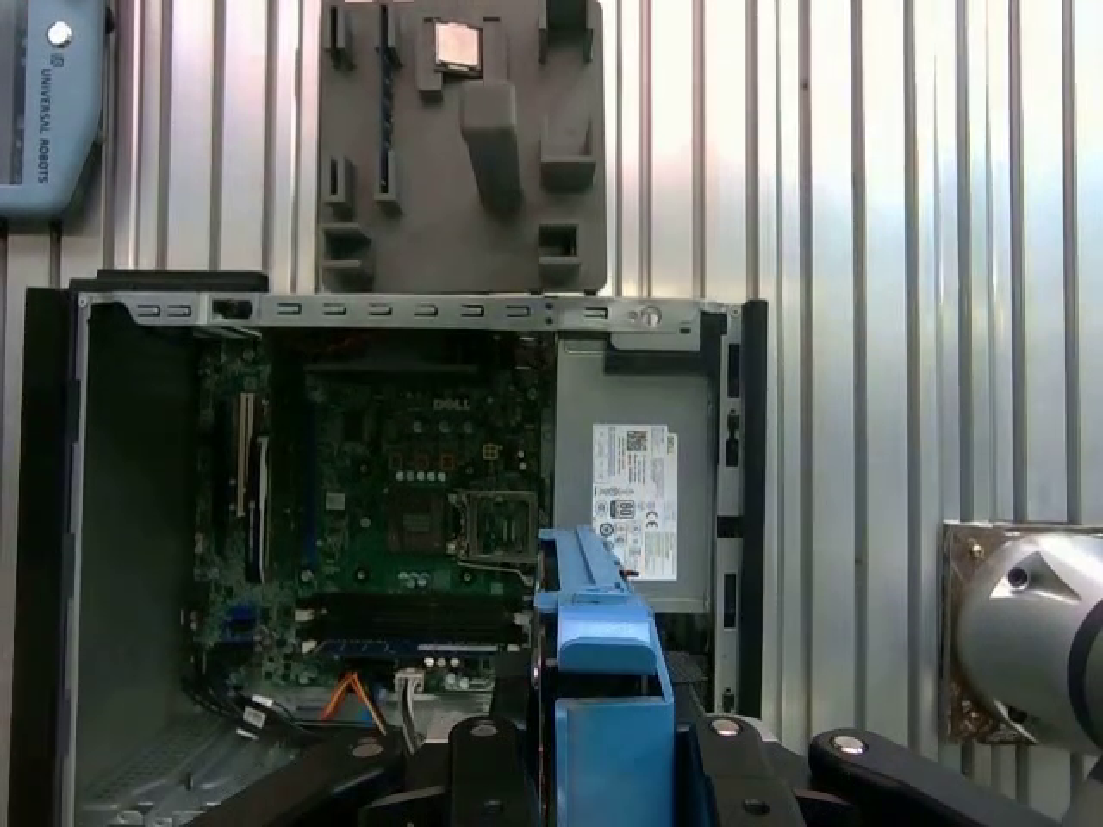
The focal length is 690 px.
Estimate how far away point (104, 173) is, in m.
0.51
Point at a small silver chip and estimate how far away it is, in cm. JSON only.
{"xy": [457, 38], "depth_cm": 49.3}
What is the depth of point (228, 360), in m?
0.48
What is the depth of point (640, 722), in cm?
12.2
